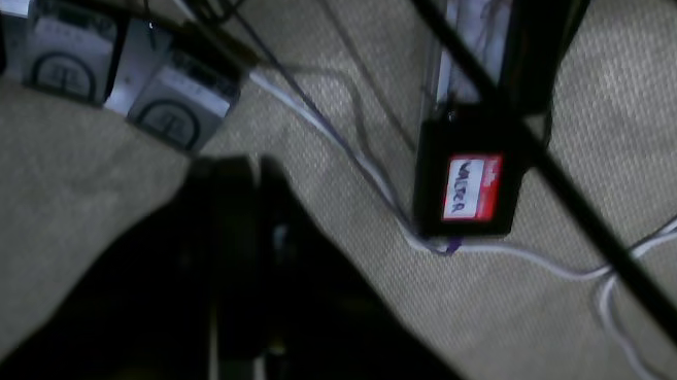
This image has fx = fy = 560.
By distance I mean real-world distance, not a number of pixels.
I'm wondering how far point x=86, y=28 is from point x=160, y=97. Approximately 9.6 cm.
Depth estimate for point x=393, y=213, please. The depth is 75.7 cm.
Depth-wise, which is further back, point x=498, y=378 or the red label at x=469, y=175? Point x=498, y=378 is the farther one.
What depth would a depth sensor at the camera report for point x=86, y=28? Around 50.0 cm.
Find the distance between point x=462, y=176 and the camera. The depth is 64.0 cm.
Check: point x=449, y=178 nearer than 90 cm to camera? Yes
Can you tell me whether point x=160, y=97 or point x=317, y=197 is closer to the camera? Point x=160, y=97 is nearer the lens.
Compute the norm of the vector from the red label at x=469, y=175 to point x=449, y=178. approx 2.0 cm
